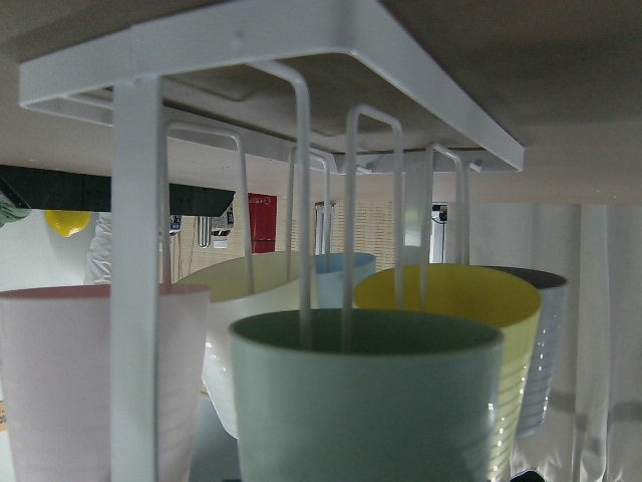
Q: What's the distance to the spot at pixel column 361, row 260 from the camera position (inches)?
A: roughly 11.9in
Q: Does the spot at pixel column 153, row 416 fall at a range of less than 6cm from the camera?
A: no
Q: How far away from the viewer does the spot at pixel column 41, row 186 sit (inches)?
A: roughly 20.9in
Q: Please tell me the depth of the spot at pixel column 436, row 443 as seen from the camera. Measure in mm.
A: roughly 115mm
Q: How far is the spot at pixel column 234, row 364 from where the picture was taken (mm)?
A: roughly 130mm
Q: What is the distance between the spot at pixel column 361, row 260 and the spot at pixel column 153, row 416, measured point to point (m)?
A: roughly 0.195m
